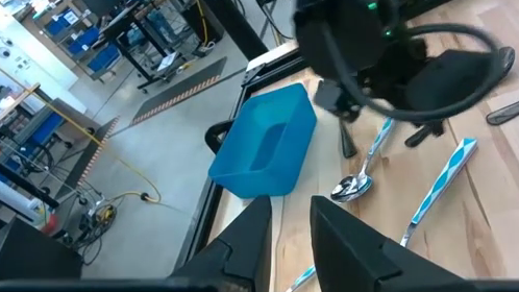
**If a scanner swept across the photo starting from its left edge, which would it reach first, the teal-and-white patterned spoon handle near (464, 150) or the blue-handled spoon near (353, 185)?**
the blue-handled spoon

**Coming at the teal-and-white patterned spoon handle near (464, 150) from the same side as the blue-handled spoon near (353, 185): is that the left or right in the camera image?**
left

